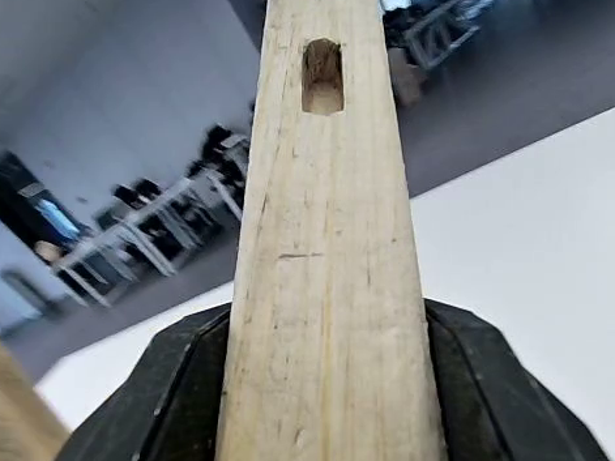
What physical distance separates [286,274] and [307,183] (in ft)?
0.086

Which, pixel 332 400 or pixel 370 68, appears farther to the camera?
pixel 370 68

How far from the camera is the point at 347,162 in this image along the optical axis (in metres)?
0.103

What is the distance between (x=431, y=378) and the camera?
68mm

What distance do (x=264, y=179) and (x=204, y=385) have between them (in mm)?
52

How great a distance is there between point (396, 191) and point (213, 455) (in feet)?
0.225

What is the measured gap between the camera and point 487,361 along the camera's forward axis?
5.9 cm

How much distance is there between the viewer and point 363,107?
0.370 ft

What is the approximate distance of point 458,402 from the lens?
0.059 metres

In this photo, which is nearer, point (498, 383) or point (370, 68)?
point (498, 383)

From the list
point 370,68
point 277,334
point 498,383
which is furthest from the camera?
point 370,68

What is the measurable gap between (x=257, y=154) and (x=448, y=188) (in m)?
0.361

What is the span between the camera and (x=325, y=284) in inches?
3.22

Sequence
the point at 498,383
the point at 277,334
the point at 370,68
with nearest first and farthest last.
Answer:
1. the point at 498,383
2. the point at 277,334
3. the point at 370,68

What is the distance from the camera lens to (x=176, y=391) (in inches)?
2.34

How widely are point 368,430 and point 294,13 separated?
12.2cm

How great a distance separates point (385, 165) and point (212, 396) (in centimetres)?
6.7

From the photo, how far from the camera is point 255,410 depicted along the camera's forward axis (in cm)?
6.7

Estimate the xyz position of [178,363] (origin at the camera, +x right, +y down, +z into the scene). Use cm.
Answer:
(-2.1, 2.2, 6.5)

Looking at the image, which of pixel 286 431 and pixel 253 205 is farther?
pixel 253 205

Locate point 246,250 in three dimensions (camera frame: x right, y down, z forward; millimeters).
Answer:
(-14, 5, 89)

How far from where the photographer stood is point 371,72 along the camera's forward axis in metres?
0.119

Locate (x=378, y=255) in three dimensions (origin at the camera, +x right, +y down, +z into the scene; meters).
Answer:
(0.015, 0.005, 0.085)
